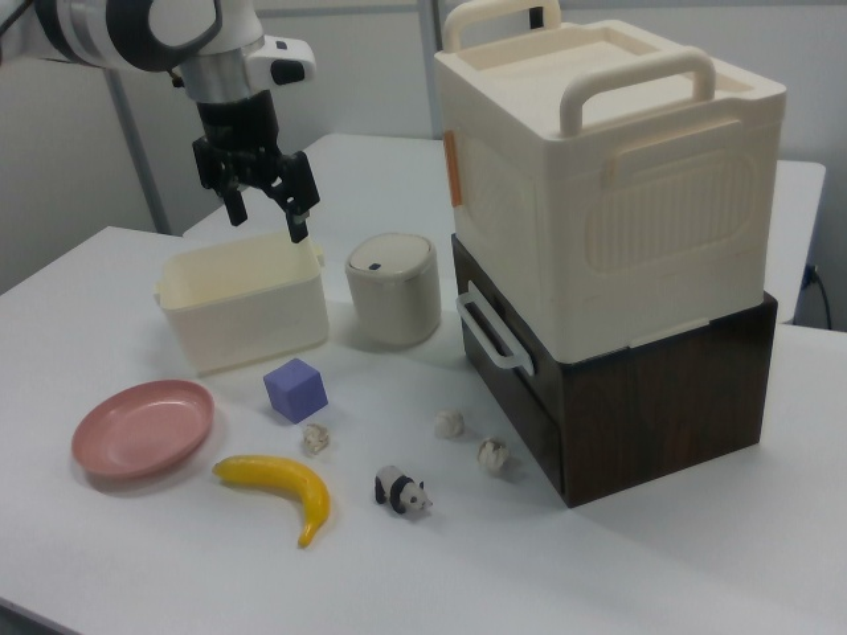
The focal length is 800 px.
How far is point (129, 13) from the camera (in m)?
0.644
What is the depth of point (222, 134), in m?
0.802
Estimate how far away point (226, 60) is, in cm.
75.1
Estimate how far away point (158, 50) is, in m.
0.669
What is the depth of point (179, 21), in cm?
67.2
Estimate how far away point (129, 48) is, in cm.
65.8
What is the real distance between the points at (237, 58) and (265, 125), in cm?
7.6
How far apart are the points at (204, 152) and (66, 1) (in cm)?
23.5
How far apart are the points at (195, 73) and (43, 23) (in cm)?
13.3
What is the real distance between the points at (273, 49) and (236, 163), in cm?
13.3
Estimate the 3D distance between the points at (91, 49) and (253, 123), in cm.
16.9
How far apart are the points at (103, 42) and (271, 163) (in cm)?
21.0
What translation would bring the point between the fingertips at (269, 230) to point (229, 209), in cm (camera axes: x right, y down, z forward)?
-4.5, -2.4, 0.0
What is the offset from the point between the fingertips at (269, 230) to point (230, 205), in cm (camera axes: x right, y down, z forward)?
-4.3, -2.8, 0.0
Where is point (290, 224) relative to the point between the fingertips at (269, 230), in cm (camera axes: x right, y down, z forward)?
3.1, -0.2, -4.5
